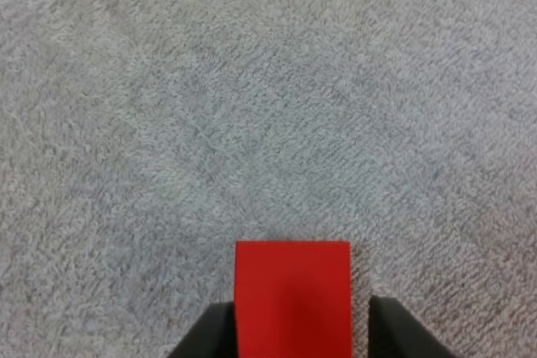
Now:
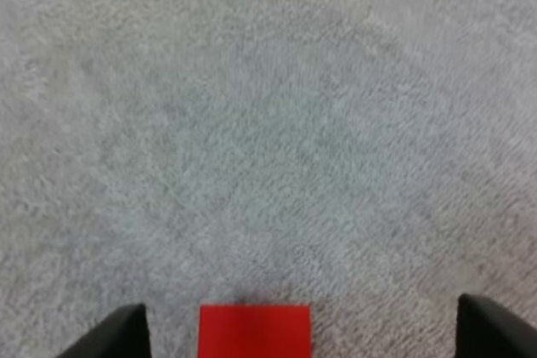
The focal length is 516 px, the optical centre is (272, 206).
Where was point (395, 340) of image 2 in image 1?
[436, 286]
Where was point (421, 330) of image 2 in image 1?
[463, 275]
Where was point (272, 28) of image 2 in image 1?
out of view
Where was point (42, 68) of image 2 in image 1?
[67, 10]
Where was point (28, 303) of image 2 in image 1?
[59, 248]
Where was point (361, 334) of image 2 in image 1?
[400, 280]
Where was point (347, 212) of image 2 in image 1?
[386, 153]
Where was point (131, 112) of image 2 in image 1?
[159, 53]
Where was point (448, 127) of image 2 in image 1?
[494, 62]
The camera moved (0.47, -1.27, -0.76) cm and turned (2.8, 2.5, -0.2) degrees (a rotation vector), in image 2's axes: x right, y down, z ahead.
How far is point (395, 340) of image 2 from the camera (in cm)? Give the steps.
In image 1: (436, 286)
Lens distortion: small
Without the rotation = (436, 286) rotated by (-2.8, -2.5, 0.2) degrees = (413, 311)
Disparity in y = 311 − 340 = -29 px
Pixels from centre = 311 − 206 = 105 px
Depth = (focal length × move down − pixels from centre × move ahead) ÷ disparity = (516 × (-1.27) − 105 × (-0.76)) ÷ (-29) = (-655.32 − (-79.8)) ÷ (-29) = -575.52 ÷ (-29) = 19.8 cm
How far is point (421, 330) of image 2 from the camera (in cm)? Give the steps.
In image 1: (463, 275)
Lens distortion: small
Without the rotation = (463, 275) rotated by (-2.8, -2.5, 0.2) degrees = (439, 300)
Disparity in y = 300 − 330 = -30 px
Pixels from centre = 300 − 206 = 94 px
Depth = (focal length × move down − pixels from centre × move ahead) ÷ disparity = (516 × (-1.27) − 94 × (-0.76)) ÷ (-30) = (-655.32 − (-71.44)) ÷ (-30) = -583.88 ÷ (-30) = 19.5 cm
